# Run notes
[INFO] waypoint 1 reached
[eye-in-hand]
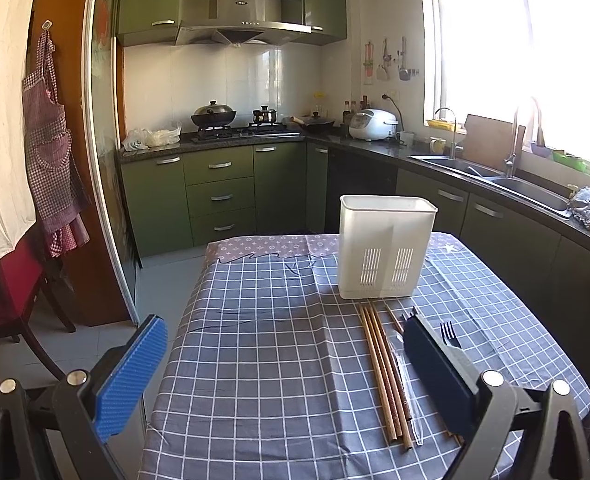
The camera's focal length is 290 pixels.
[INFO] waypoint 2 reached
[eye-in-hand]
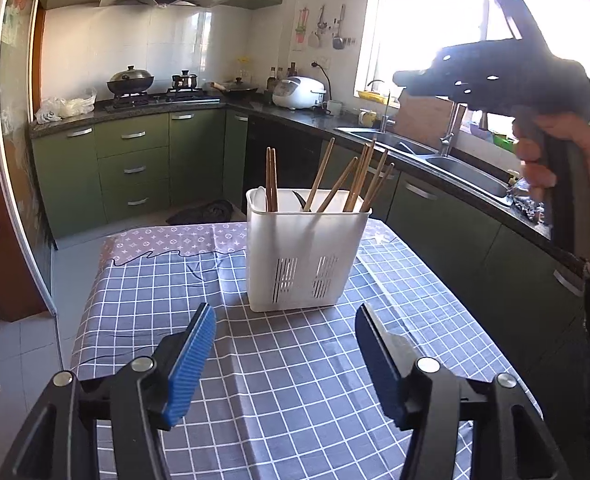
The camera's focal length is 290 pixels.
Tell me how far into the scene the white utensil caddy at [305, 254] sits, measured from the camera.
13.3 inches

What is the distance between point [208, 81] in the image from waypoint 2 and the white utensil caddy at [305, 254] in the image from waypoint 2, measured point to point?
82.0 inches

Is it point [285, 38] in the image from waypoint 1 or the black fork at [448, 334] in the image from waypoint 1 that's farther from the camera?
point [285, 38] in the image from waypoint 1

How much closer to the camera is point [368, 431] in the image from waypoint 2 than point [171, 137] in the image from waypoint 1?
58.6 inches

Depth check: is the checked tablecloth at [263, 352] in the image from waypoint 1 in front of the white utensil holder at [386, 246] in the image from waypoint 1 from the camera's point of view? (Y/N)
Y

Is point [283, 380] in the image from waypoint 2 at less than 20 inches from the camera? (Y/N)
Y

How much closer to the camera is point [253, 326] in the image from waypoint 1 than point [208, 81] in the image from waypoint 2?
58.3 inches

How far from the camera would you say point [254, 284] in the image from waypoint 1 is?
19.3 inches

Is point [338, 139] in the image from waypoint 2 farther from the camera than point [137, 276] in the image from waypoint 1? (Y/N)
N

